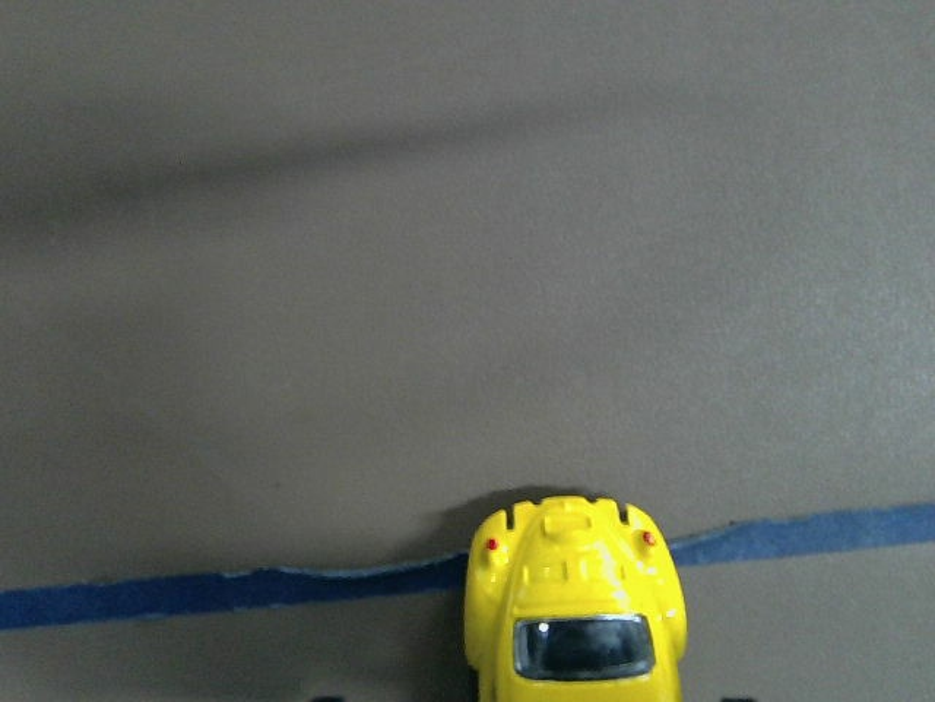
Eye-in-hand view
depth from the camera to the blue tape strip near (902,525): Approximately 0.156 m
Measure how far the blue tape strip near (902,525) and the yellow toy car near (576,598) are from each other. Approximately 0.084 m
